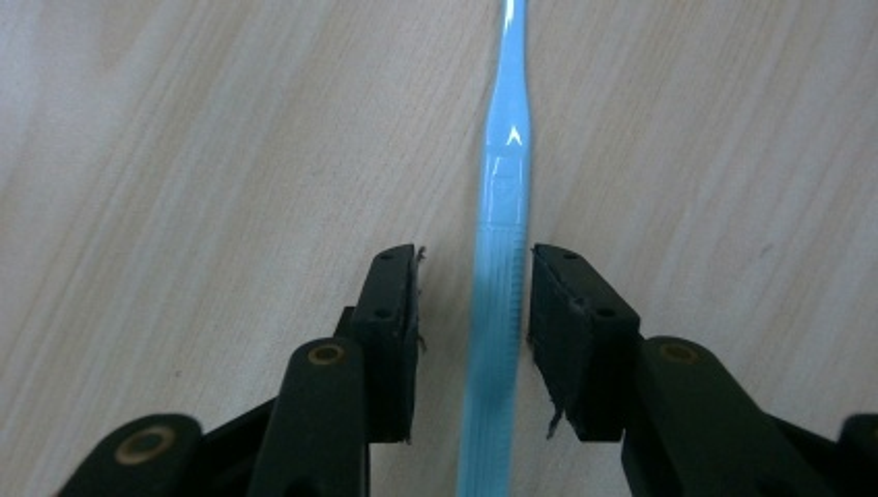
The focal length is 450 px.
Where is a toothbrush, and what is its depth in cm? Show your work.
Location: (502, 232)
Edge pixels: (476, 247), (521, 250)
Apparent size = √((521 - 476)² + (250 - 247)²) = 45 px
Physical size ≈ 1.1 cm
Distance from the camera = focal length · physical size / apparent size = 450 · 1.1 / 45 = 11.0 cm
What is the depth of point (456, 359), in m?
0.112
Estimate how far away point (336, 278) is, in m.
0.115
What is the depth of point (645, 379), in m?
0.063
